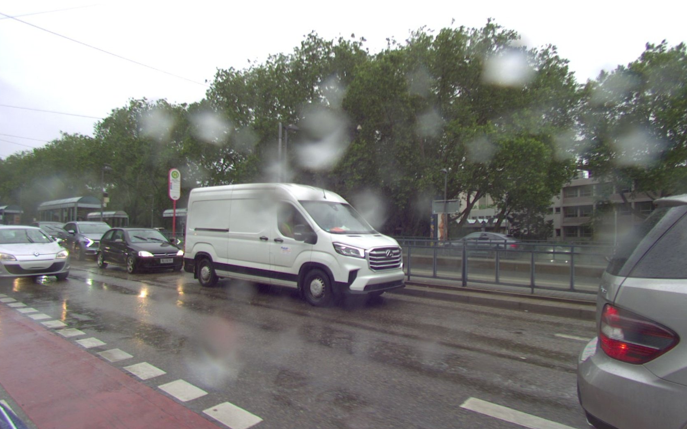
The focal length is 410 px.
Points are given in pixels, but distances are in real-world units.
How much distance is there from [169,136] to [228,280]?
54.4 metres

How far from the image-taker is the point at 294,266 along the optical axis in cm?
787

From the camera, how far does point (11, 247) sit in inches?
398

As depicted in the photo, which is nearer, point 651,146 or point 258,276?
point 258,276

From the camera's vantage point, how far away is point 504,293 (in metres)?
8.34

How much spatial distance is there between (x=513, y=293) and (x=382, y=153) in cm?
3636

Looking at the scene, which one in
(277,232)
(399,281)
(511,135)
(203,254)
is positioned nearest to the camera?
(399,281)

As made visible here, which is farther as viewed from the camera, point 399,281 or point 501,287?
point 501,287

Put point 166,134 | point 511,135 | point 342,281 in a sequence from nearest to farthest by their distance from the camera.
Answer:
point 342,281 → point 511,135 → point 166,134

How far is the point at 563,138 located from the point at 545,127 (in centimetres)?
197

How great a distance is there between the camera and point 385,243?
7796mm

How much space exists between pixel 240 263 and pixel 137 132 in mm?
64997

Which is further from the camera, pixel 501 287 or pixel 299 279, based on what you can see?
pixel 501 287

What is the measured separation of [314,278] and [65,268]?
24.7 feet

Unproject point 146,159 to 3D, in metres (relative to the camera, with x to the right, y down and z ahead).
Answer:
(-25.77, -7.01, 53.21)

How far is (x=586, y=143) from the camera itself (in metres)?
43.5

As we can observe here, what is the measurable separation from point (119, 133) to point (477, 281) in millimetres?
59420

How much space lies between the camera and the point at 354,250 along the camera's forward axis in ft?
24.0

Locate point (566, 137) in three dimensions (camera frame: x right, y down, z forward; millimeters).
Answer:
(18796, -6339, 34968)

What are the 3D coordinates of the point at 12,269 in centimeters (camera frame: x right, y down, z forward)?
(-806, 131, 977)

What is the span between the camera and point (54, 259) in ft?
34.3

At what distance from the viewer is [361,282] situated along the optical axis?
23.7 feet

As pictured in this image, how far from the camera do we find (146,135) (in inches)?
2154
